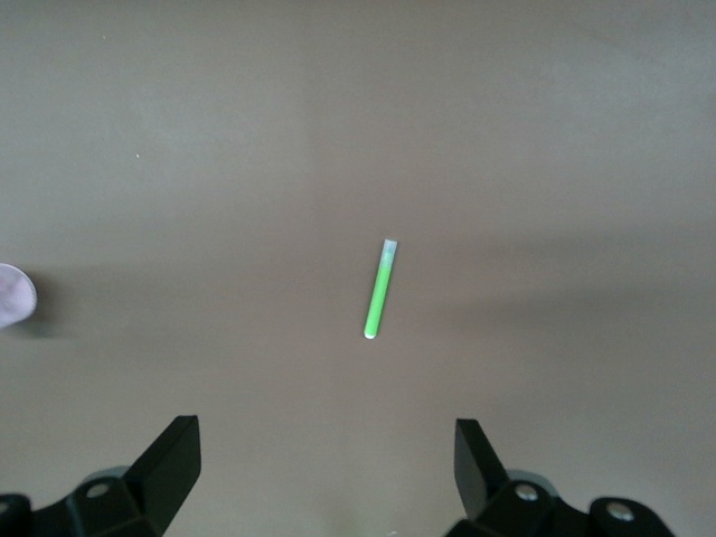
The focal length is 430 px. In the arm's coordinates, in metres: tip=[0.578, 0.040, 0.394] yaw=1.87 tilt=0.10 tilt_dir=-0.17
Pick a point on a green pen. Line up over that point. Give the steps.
Green pen: pixel (388, 246)
Spot straight below the gripper: (363, 252)
Error right in the picture ≈ 0.032 m
Error up in the picture ≈ 0.009 m
Picture right, in the arm's axes = (cos(yaw), sin(yaw)) = (cos(1.87), sin(1.87)) = (-0.295, 0.956)
Picture up, in the arm's axes = (-sin(yaw), cos(yaw)) = (-0.956, -0.295)
Move = error right × picture right + error up × picture up = 0.032 × (-0.295, 0.956) + 0.009 × (-0.956, -0.295) = (-0.018, 0.028) m
New position = tip + move = (0.578, 0.040) + (-0.018, 0.028) = (0.560, 0.068) m
Length of the move = √((-0.018)² + 0.028²) = 0.033 m
Lined up before moving (within 0.02 m)? 0.033 ≥ 0.02, so no
